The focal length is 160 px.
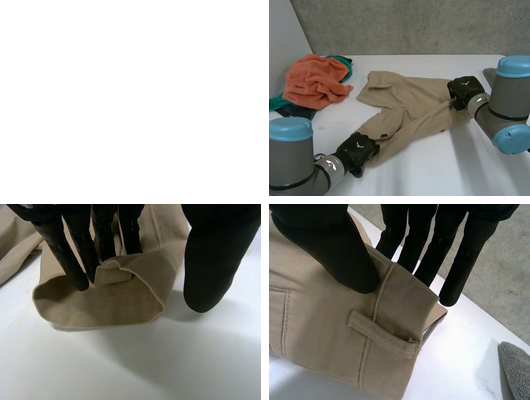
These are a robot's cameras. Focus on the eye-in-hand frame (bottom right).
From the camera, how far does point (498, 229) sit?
509 millimetres

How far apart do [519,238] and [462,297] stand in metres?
0.25

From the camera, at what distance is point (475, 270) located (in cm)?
57.8

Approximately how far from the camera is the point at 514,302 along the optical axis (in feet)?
1.80

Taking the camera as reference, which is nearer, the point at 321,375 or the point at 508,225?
the point at 321,375

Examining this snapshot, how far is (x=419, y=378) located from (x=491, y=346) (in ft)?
0.87

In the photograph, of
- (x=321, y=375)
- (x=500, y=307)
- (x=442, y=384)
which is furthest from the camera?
(x=500, y=307)

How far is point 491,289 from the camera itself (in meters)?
0.57

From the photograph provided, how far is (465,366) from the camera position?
28.4 centimetres

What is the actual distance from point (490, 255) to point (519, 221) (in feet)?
0.38

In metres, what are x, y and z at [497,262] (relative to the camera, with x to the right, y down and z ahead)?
(0.335, -0.130, 0.539)

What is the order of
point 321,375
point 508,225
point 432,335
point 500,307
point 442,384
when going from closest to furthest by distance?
point 321,375 < point 442,384 < point 432,335 < point 508,225 < point 500,307

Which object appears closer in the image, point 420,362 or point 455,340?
point 420,362

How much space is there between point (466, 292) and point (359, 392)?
555 millimetres

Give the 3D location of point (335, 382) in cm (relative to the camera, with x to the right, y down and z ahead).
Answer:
(-6.3, 8.3, 16.3)

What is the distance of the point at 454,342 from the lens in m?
0.33

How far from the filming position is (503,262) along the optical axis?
0.53 metres

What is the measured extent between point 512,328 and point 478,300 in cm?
15.4

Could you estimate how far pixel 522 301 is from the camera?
0.54m

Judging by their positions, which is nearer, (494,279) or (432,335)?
(432,335)

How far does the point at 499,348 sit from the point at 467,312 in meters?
0.13

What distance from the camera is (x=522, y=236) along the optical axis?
488 millimetres

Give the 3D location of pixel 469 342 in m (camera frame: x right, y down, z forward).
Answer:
(0.159, 0.093, 0.354)
